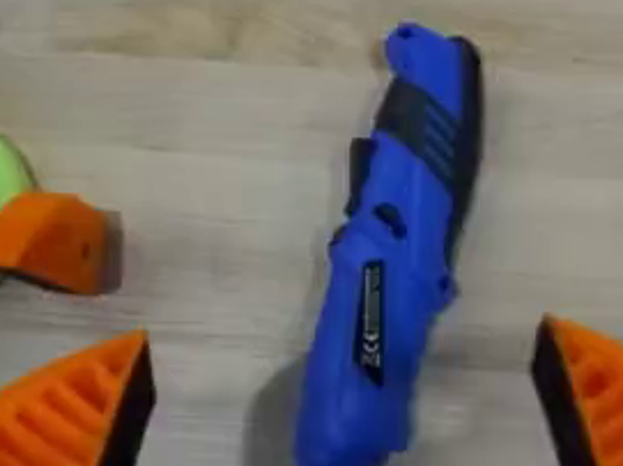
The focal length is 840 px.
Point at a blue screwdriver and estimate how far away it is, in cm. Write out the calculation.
Position in the image: (414, 164)
Edge pixels: (330, 277), (449, 302)
Span in the image = sqrt((449 - 330)^2 + (302 - 277)^2) = 122 px
Actual span: about 5.2 cm
Depth = focal length * actual span / span in the image = 840 * 5.2 / 122 = 35.8 cm
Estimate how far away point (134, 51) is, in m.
0.41
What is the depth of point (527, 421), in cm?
37.6
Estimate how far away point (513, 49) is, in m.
0.40
